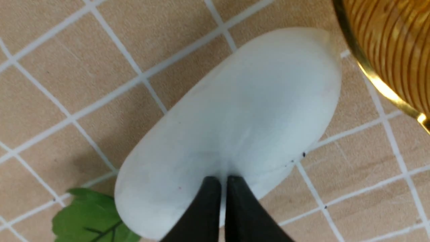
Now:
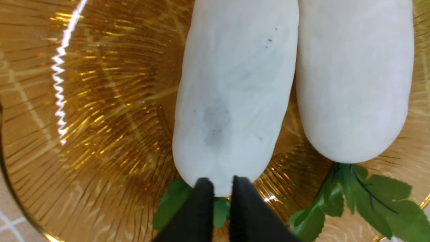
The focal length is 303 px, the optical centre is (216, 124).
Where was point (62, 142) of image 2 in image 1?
out of view
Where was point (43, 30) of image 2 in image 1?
out of view
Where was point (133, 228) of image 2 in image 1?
out of view
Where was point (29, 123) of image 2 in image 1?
out of view
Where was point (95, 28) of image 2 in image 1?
out of view
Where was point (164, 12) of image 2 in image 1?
out of view
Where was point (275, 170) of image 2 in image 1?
out of view
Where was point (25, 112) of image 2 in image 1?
out of view
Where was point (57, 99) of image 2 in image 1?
out of view
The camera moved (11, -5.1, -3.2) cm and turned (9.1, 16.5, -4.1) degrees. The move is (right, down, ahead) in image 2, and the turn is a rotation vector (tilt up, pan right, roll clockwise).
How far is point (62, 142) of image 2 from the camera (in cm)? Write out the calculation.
In image 1: out of view, so can't triangulate
Estimated depth ≈ 16.1 cm
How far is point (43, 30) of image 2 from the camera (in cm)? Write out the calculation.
In image 1: out of view, so can't triangulate
Estimated depth ≈ 14.3 cm
